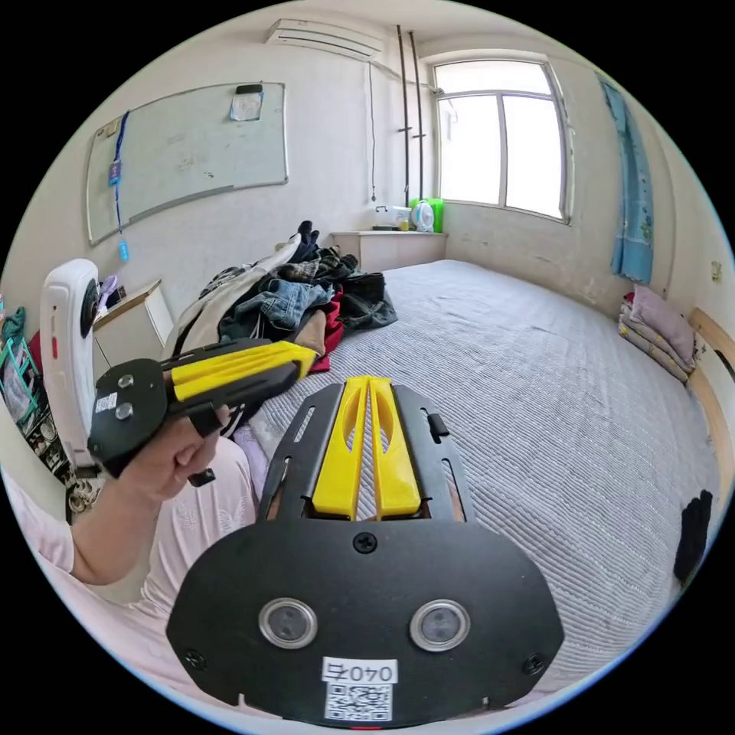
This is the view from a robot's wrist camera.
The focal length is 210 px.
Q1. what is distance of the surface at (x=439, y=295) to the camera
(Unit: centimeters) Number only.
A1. 83.3

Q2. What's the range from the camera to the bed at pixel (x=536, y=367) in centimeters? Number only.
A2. 44.5

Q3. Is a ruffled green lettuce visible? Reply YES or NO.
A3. NO

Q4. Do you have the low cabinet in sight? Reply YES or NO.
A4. YES

